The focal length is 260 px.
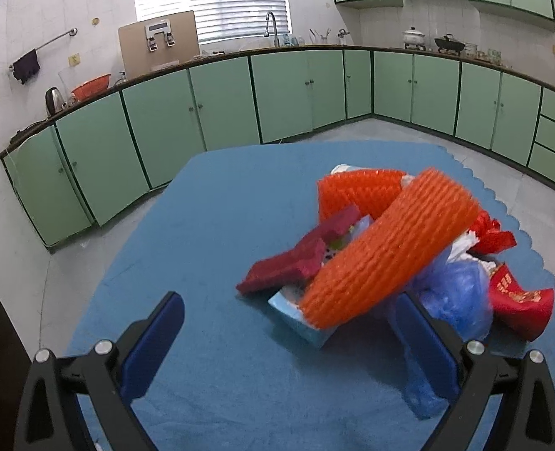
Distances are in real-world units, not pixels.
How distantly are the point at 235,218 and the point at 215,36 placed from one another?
6.939 ft

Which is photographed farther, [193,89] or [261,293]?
[193,89]

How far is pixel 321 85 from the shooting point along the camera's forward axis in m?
1.882

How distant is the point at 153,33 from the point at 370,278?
1.904 m

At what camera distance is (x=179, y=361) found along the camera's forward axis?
194 millimetres

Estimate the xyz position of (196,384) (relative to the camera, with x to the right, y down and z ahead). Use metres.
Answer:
(-0.069, 0.131, 0.175)

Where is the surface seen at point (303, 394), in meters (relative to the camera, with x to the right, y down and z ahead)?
(0.018, 0.127, 0.162)

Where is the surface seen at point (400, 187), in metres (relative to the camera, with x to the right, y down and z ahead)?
(0.131, -0.040, 0.250)

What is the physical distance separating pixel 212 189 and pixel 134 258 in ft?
0.587

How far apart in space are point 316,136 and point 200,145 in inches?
38.54

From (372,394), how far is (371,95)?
2.738m

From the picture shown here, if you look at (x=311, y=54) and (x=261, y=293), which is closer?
(x=261, y=293)

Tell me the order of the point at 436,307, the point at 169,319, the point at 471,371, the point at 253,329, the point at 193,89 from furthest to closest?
the point at 193,89, the point at 253,329, the point at 436,307, the point at 169,319, the point at 471,371

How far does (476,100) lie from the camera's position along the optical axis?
139.0 cm

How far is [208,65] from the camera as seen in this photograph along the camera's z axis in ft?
4.441

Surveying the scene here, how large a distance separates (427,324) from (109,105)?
1.630 meters

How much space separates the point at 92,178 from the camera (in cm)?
120.8

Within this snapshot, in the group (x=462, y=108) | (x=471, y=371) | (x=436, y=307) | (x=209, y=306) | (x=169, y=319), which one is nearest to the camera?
(x=471, y=371)

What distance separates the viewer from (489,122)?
1.388 m

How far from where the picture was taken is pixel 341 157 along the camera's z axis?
467 millimetres

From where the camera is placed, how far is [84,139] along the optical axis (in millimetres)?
1085

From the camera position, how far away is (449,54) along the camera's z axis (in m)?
1.490

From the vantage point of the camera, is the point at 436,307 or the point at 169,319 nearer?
the point at 169,319
